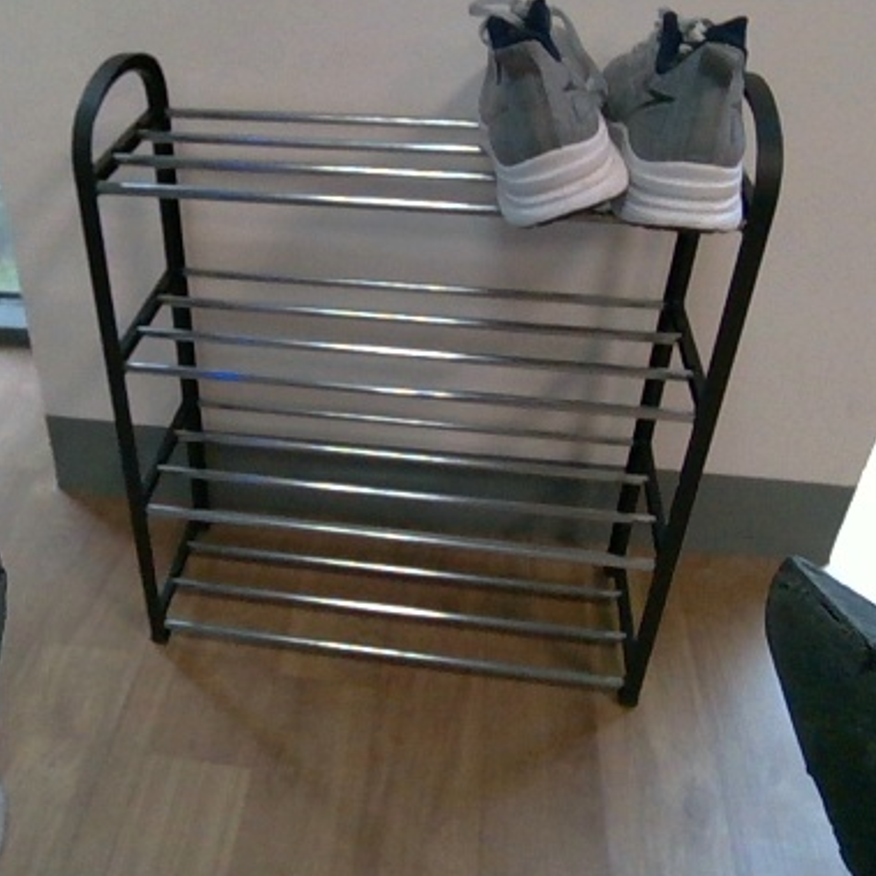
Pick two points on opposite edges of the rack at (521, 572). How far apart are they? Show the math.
Physical size ≈ 48.3 cm
Edges: (106, 369), (723, 390)
Size in pixels = √((723 − 106)² + (390 − 369)²) = 617 px
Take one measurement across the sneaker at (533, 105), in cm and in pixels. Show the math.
Physical size ≈ 7.6 cm
Edges: (479, 119), (602, 88)
Size in pixels = √((602 − 479)² + (119 − 88)²) = 127 px
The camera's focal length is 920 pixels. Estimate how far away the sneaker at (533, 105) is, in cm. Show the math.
Depth = focal length × physical size / size in pixels = 920 × 7.6 / 127 = 55.1 cm
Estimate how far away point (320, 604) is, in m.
0.95
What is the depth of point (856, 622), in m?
0.09
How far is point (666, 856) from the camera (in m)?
0.75
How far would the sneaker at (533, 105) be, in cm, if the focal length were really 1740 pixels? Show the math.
Depth = focal length × physical size / size in pixels = 1740 × 7.6 / 127 = 104.1 cm
